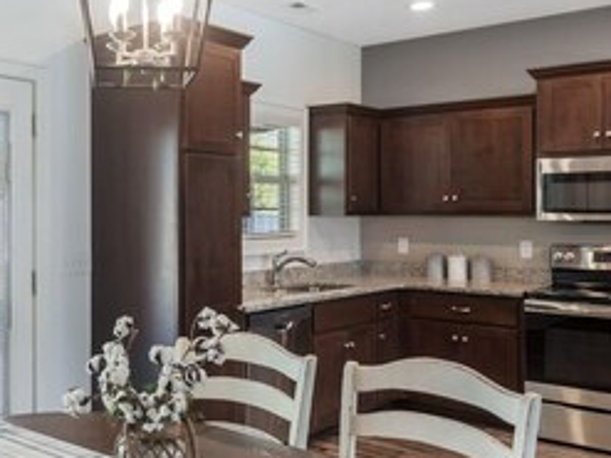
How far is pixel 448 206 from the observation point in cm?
609

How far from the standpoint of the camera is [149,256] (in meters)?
3.81

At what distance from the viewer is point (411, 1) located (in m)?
5.25

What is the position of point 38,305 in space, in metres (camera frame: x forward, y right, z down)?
(3.70, -1.31, 0.38)

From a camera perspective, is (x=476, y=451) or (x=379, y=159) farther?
(x=379, y=159)

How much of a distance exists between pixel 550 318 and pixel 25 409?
3.20 meters

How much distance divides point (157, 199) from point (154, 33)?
6.36 ft

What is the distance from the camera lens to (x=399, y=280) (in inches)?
243

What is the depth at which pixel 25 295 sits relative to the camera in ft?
11.9

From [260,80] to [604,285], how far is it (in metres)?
2.60

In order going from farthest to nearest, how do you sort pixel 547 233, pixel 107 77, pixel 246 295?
1. pixel 547 233
2. pixel 246 295
3. pixel 107 77

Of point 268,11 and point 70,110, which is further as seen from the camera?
point 268,11

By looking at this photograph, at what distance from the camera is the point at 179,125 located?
379cm

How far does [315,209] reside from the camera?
5983 mm

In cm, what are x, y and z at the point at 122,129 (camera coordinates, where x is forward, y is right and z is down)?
(384, -92, -50)

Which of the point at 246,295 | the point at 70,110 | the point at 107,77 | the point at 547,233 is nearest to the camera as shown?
the point at 107,77

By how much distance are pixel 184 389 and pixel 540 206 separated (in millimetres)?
4389

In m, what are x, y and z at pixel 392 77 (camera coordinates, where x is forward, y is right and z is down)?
(6.55, 0.64, -1.21)

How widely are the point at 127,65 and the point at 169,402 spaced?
76 centimetres

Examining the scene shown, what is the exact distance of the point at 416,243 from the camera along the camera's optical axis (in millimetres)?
6459

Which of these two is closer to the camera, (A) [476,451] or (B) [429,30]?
(A) [476,451]

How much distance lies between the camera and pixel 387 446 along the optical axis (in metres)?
5.01

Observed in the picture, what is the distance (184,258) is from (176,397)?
2273 mm
